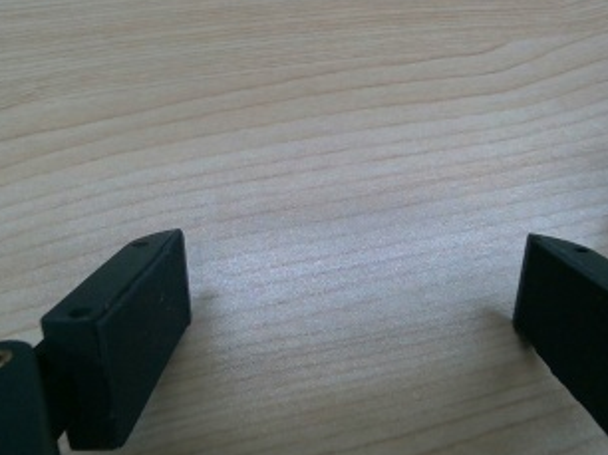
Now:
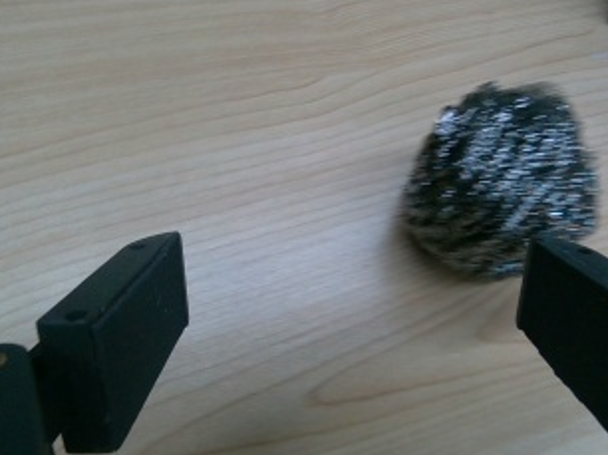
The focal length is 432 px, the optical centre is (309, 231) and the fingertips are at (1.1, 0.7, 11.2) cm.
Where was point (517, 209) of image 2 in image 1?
out of view
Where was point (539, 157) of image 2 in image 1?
out of view
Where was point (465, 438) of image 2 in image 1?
out of view
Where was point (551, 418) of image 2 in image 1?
out of view
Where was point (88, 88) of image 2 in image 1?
[210, 39]
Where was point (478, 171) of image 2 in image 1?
out of view
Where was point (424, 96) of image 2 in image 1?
out of view
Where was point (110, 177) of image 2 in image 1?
[238, 153]
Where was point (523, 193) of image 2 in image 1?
out of view
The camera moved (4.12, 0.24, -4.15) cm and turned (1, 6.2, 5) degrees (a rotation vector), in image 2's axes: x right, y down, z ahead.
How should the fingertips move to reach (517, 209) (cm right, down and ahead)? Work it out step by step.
Match in image 1: out of view, so can't triangulate
Estimated depth ≈ 12.0 cm
Right of the camera = (x - centre x) · depth / focal length = (517 - 309) · 12.0 / 432 = 5.8 cm
Down from the camera = (y - centre y) · depth / focal length = (209 - 231) · 12.0 / 432 = -0.6 cm
From the fingertips = (right, down, depth) - fingertips = (5.8, -0.6, 12.0) - (1.1, 0.7, 11.2) = (4.7, -1.3, 0.8) cm
Between the fingers? maybe
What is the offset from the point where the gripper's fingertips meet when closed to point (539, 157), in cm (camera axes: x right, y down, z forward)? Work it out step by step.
Match in image 1: out of view, so can't triangulate
Estimated depth ≈ 12.1 cm
Right of the camera = (x - centre x) · depth / focal length = (539 - 309) · 12.1 / 432 = 6.4 cm
Down from the camera = (y - centre y) · depth / focal length = (157 - 231) · 12.1 / 432 = -2.1 cm
From the fingertips = (right, down, depth) - fingertips = (6.4, -2.1, 12.1) - (1.1, 0.7, 11.2) = (5.3, -2.8, 0.9) cm
Between the fingers? no
